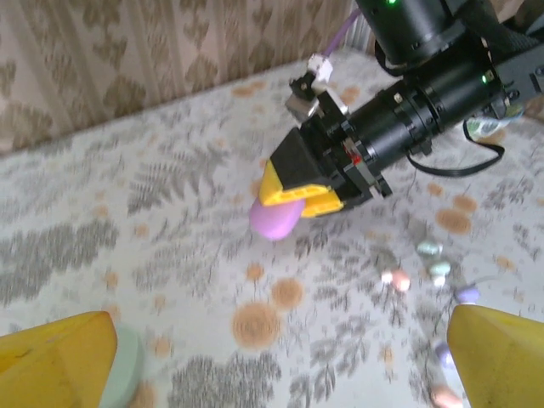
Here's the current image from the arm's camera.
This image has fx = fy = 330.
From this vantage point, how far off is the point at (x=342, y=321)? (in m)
0.291 metres
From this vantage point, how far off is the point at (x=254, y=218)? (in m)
0.325 metres
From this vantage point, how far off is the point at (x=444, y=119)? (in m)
0.248 metres
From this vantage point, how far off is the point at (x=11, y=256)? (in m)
0.324 metres
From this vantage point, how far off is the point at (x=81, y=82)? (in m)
0.463 metres
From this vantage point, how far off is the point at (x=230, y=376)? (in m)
0.255 metres
